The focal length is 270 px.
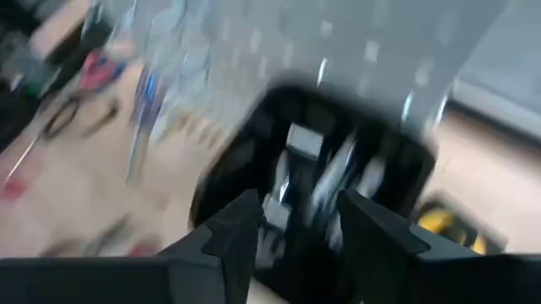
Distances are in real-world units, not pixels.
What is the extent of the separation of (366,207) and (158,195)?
0.38m

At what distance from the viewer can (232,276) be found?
0.07 m

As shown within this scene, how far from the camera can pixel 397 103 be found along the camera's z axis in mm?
143

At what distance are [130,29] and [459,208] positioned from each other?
426 mm

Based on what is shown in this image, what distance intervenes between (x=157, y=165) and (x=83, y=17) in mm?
423

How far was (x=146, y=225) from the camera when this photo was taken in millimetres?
392

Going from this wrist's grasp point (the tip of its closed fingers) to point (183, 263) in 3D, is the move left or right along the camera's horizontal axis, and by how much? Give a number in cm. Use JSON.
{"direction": "left", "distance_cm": 2.4}

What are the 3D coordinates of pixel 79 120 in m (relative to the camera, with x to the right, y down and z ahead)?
(-0.349, -0.057, 0.485)

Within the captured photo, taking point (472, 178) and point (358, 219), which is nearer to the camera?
point (358, 219)

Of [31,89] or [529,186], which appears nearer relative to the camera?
[529,186]

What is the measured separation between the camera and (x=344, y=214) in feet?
0.32

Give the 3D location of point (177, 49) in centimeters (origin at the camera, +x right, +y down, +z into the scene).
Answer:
(-9.0, -9.4, 25.0)

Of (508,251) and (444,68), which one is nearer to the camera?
(444,68)

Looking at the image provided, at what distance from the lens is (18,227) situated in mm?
430

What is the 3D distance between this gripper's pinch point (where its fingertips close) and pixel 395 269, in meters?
0.05

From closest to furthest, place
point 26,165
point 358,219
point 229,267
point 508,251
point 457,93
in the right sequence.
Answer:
point 229,267
point 358,219
point 508,251
point 457,93
point 26,165

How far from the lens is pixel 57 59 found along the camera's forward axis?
0.55m

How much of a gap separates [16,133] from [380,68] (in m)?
0.64

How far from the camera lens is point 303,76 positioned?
17.6 centimetres

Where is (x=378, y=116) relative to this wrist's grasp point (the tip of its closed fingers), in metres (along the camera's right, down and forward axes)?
(0.048, -0.039, 0.048)

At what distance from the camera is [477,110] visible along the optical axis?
358 millimetres

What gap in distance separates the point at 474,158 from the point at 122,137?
51.7 centimetres

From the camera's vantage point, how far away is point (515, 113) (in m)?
0.35

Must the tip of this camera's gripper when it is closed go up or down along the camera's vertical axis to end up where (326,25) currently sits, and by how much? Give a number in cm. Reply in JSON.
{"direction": "up", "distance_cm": 7.9}

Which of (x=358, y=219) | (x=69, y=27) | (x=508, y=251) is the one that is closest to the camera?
(x=358, y=219)

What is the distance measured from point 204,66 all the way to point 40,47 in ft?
1.85

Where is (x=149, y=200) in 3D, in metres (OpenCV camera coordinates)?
(-0.187, 0.071, 0.405)
